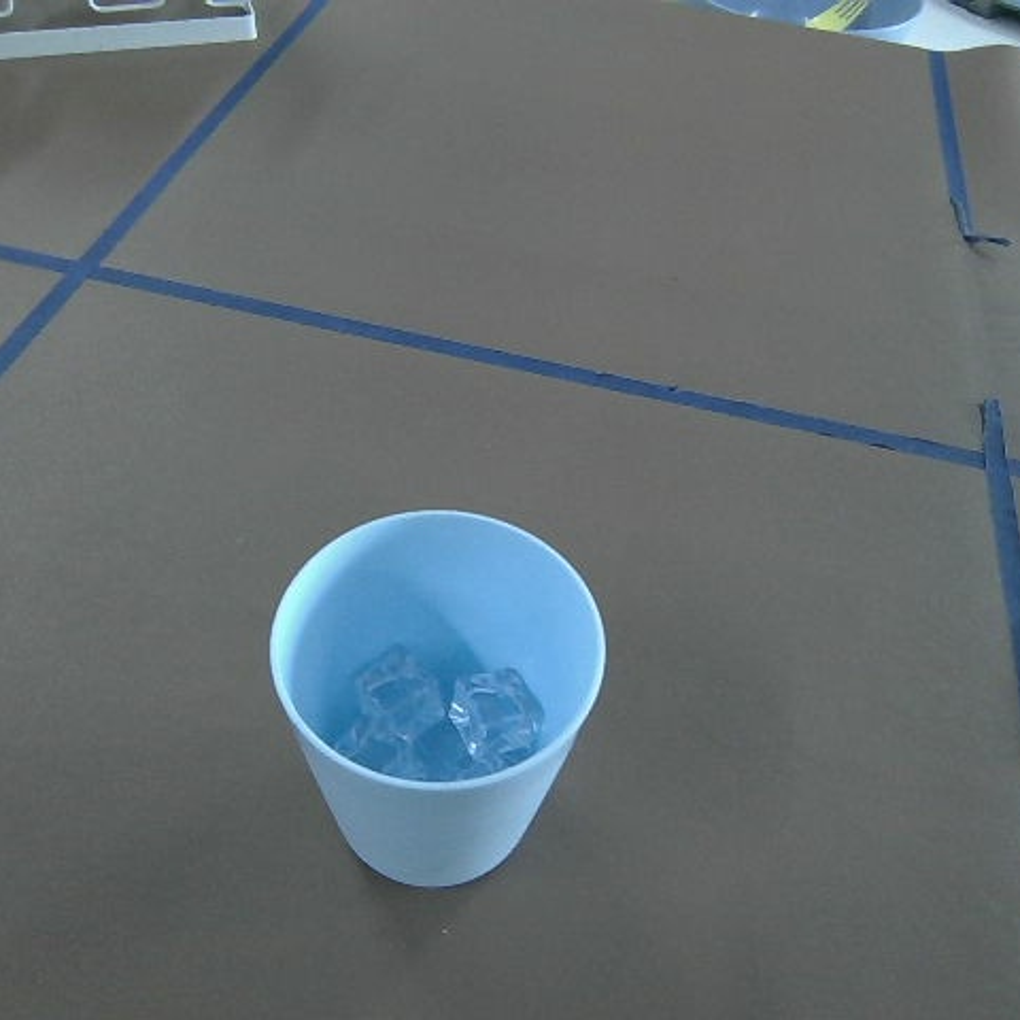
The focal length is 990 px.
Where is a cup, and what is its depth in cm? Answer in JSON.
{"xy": [453, 585], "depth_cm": 26.6}
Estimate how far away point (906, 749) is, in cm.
31.5
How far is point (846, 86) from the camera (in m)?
0.620
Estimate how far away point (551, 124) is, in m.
0.559
